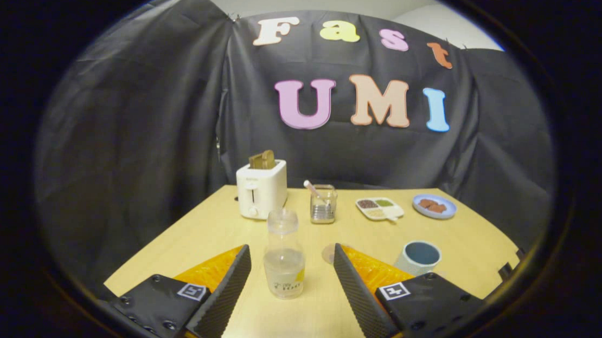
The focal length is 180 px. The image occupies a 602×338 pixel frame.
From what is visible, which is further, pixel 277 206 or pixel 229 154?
pixel 229 154

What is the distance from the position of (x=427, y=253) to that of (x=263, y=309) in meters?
0.309

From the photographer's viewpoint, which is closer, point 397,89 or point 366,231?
point 366,231

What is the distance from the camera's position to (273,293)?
21.8cm

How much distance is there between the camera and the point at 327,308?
7.55 inches

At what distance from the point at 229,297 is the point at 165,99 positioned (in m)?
0.799

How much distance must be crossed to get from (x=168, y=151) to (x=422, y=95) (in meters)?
1.344

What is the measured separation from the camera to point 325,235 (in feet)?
1.445

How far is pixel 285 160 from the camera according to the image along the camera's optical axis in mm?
944

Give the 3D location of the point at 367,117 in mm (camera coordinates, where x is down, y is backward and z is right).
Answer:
(-311, -853, 346)

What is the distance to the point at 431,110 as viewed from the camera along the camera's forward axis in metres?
0.794

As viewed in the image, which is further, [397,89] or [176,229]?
[397,89]

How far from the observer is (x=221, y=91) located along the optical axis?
2.702 ft

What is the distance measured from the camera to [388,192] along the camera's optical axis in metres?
0.773

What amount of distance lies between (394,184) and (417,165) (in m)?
0.199

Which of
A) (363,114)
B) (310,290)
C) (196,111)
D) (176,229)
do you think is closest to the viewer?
(310,290)

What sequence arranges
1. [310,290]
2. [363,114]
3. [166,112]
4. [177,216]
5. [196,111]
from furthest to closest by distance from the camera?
[363,114] > [196,111] > [177,216] > [166,112] > [310,290]

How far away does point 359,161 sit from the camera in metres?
0.904

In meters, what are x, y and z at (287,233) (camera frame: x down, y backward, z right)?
(0.087, -0.195, -0.016)

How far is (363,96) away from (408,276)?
95.6cm

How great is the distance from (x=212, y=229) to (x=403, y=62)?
52.87 inches

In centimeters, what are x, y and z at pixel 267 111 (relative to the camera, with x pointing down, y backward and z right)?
(-35.6, -89.6, -17.7)

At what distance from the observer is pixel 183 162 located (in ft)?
2.189
